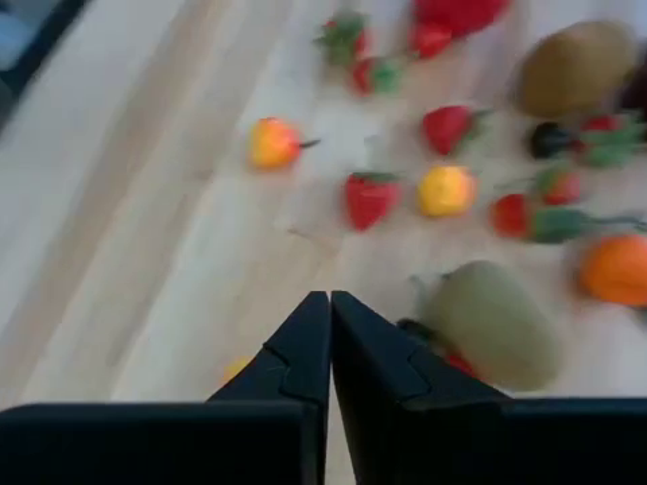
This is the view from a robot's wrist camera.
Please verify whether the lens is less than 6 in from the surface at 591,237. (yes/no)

No.

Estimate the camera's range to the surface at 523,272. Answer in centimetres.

Approximately 27.6 cm.

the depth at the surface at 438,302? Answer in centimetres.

Approximately 23.1 cm.

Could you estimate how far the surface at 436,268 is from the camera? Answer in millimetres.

Approximately 269 mm.

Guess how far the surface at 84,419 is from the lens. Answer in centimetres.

Approximately 3.3 cm.

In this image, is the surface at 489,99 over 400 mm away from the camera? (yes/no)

No.

